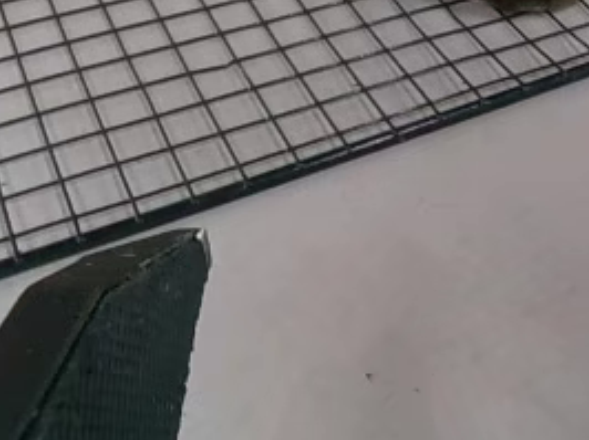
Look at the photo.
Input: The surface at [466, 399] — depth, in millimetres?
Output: About 165 millimetres.
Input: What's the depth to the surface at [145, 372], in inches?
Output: About 3.4 inches.
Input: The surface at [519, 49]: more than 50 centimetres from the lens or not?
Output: No.
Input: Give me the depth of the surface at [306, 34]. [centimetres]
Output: About 23.9 centimetres.
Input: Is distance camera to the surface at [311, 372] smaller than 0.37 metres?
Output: Yes.
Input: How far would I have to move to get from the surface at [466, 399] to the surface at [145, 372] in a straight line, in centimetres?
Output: About 9.4 centimetres.
